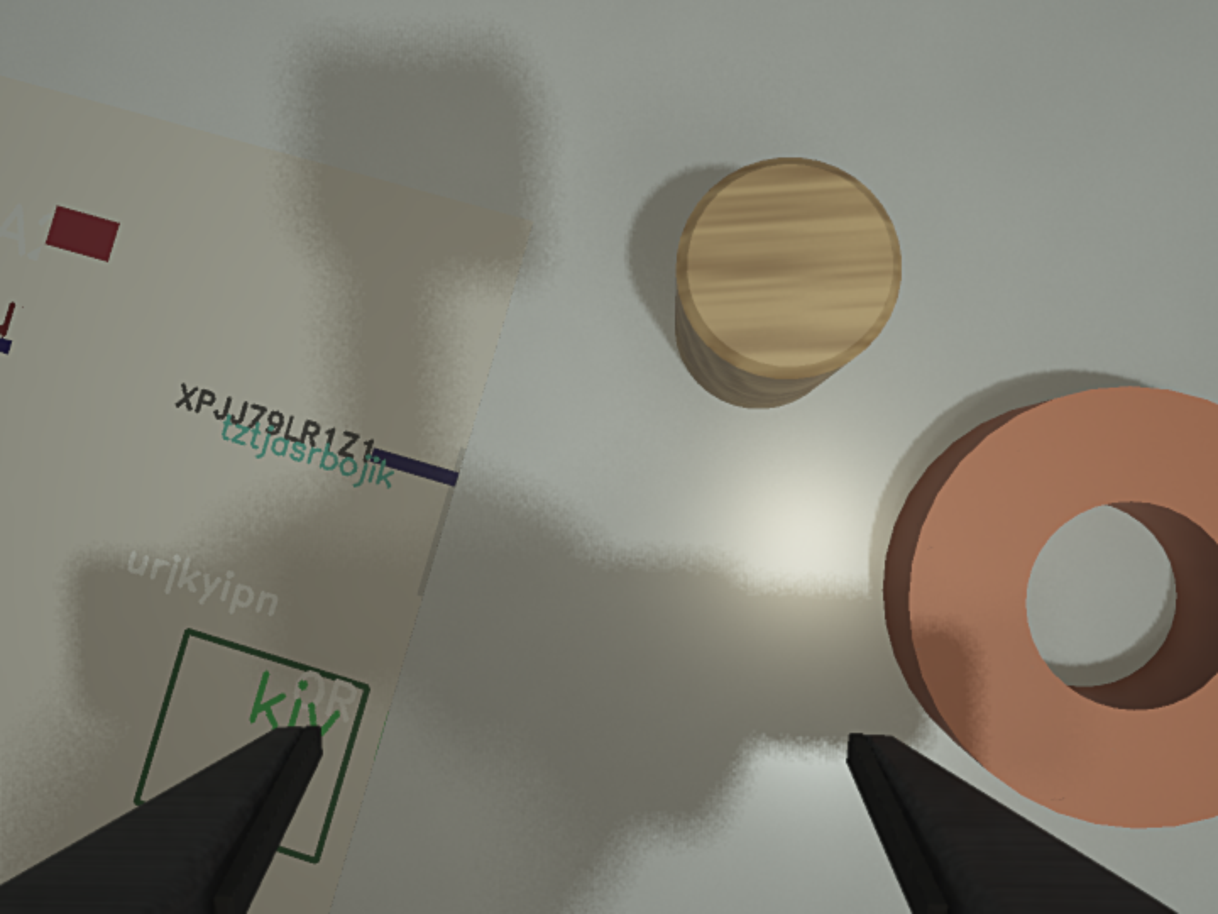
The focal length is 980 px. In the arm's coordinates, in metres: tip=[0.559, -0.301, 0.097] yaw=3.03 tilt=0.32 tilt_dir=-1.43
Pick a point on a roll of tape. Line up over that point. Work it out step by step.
Roll of tape: at (978, 603)
Spot straight below the gripper: (611, 668)
Offset right in the picture: about 0.059 m
Offset up in the picture: about 0.016 m
Picture right, in the arm's axes = (cos(yaw), sin(yaw)) = (cos(3.03), sin(3.03)) = (-0.994, 0.111)
Picture up, in the arm's axes = (-sin(yaw), cos(yaw)) = (-0.111, -0.994)
Move = offset right * picture right + offset up * picture up = 0.059 * (-0.994, 0.111) + 0.016 * (-0.111, -0.994) = (-0.060, -0.009) m
Target = tip + move = (0.559, -0.301) + (-0.060, -0.009) = (0.499, -0.310) m
Distance to move = sqrt((-0.060)^2 + (-0.009)^2) = 0.061 m
Lined up before the move (within 0.02 m)? 0.061 >= 0.02, so no
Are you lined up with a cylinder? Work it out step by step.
Cylinder: at (782, 280)
Spot straight below the gripper: (611, 668)
Offset right in the picture: about 0.025 m
Offset up in the picture: about 0.059 m
Picture right, in the arm's axes = (cos(yaw), sin(yaw)) = (cos(3.03), sin(3.03)) = (-0.994, 0.111)
Picture up, in the arm's axes = (-sin(yaw), cos(yaw)) = (-0.111, -0.994)
Move = offset right * picture right + offset up * picture up = 0.025 * (-0.994, 0.111) + 0.059 * (-0.111, -0.994) = (-0.031, -0.056) m
Target = tip + move = (0.559, -0.301) + (-0.031, -0.056) = (0.528, -0.357) m
Distance to move = sqrt((-0.031)^2 + (-0.056)^2) = 0.064 m
Lined up (within 0.02 m)? 0.064 >= 0.02, so no
